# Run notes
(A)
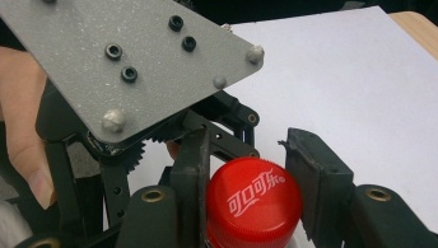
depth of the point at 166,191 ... 69 millimeters
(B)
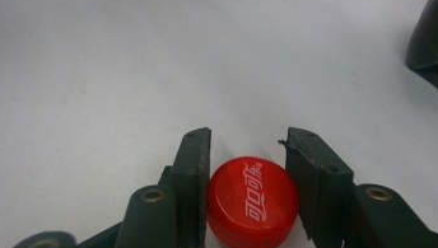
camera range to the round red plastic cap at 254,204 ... 72 millimeters
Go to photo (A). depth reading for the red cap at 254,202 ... 79 millimeters
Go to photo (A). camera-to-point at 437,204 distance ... 277 millimeters
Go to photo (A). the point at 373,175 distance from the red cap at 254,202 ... 274 millimeters
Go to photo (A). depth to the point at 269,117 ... 352 millimeters
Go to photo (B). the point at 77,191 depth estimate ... 112 millimeters
